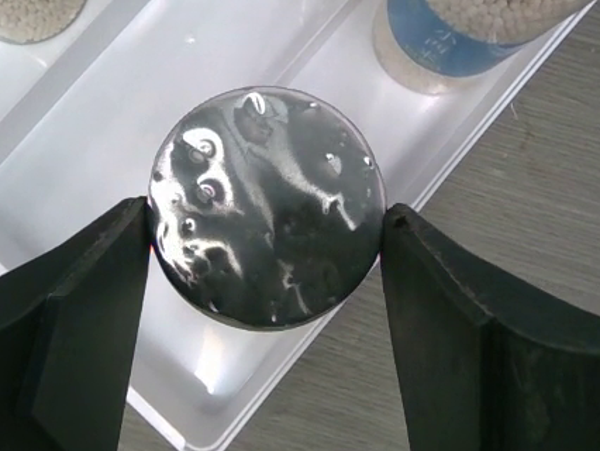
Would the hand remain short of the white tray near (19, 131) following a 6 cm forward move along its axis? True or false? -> True
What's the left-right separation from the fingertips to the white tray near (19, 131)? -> Around 11.8 cm to the left.
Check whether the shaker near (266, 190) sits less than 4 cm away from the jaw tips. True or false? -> True
